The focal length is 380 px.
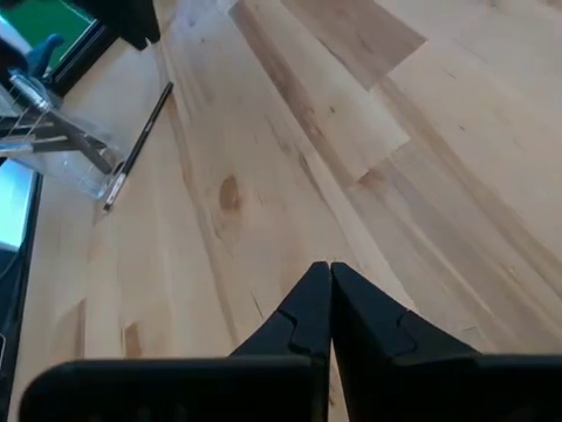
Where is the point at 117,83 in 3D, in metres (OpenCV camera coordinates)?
(-0.205, -0.160, 0.484)

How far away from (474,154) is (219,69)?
0.248m

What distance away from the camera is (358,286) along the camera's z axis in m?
0.087

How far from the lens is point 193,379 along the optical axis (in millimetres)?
34

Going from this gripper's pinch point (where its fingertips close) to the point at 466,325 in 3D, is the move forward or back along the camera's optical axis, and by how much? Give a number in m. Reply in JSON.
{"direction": "forward", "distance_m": 0.029}

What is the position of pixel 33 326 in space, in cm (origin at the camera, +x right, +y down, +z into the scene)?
(-21.8, 10.2, 34.1)

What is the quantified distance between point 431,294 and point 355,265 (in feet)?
0.125

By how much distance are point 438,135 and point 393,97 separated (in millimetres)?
40

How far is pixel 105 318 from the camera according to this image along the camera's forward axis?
280 millimetres

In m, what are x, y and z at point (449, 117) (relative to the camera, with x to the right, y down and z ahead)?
(0.082, -0.045, 0.180)

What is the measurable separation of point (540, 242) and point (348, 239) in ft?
0.264

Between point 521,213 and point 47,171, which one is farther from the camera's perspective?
point 47,171

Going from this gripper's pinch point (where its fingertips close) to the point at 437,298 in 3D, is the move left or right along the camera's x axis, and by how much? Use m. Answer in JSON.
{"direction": "right", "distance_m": 0.047}

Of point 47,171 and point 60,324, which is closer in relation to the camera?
point 60,324

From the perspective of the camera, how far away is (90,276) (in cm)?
31.8

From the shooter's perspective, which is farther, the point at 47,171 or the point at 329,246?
the point at 47,171

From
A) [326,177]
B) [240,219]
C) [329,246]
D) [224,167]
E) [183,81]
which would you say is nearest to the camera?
[329,246]

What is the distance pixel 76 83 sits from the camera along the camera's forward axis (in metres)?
0.595

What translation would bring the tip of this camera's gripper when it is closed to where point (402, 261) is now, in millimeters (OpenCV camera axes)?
(38, 4, 55)

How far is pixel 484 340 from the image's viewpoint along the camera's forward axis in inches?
5.20

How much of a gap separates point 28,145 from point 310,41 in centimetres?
25.2

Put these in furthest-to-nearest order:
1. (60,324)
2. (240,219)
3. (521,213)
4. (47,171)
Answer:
(47,171), (60,324), (240,219), (521,213)

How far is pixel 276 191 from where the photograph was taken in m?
0.230

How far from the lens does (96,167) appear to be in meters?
0.377

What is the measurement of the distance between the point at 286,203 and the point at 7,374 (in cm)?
28.6

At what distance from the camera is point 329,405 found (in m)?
0.155

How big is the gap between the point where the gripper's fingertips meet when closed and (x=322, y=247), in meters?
0.084
